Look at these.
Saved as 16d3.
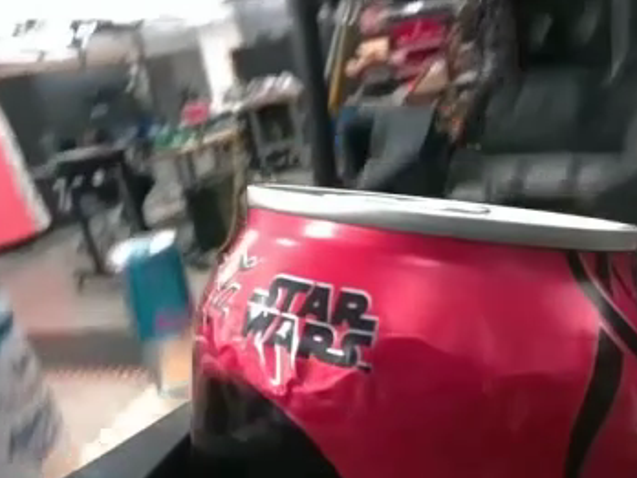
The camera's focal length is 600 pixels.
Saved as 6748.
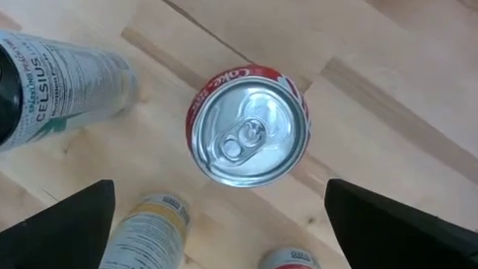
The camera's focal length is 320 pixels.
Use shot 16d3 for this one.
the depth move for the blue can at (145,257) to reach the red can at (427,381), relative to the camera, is closer
